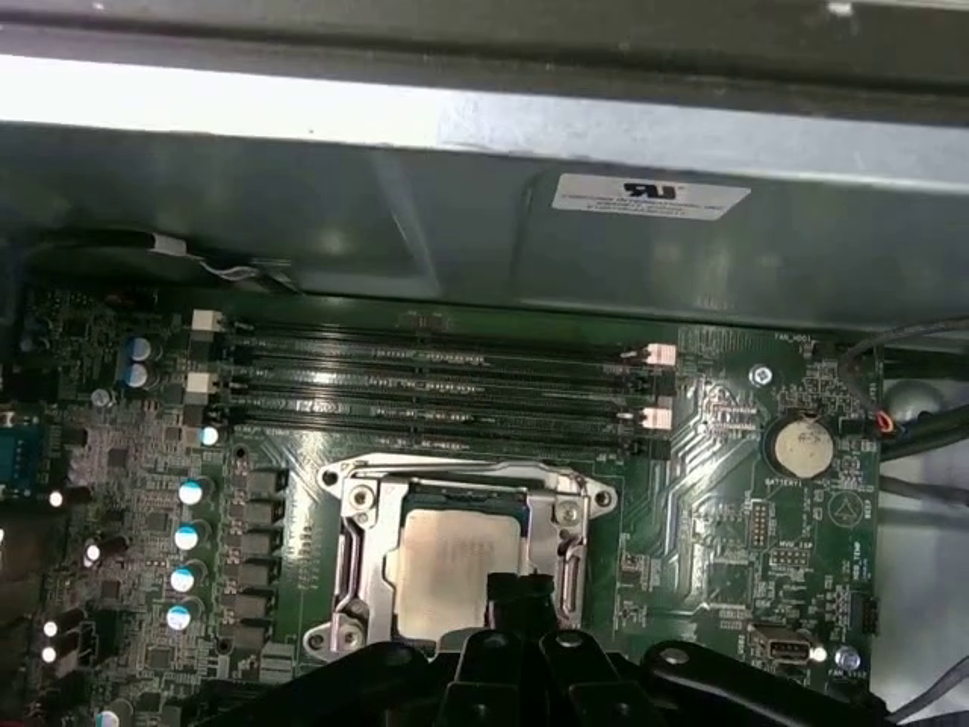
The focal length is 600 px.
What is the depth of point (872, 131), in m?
0.061
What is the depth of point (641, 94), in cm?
6.1
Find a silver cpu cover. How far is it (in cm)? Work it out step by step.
Position in the image: (429, 523)
Endpoints: (338, 555), (583, 570)
Apparent span = √((583 − 338)² + (570 − 555)²) = 245 px
True span ≈ 8.2 cm
Distance = focal length × true span ÷ apparent span = 600 × 8.2 ÷ 245 = 20.1 cm
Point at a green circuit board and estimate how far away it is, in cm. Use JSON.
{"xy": [721, 544], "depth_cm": 20.6}
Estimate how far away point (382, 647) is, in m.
0.111
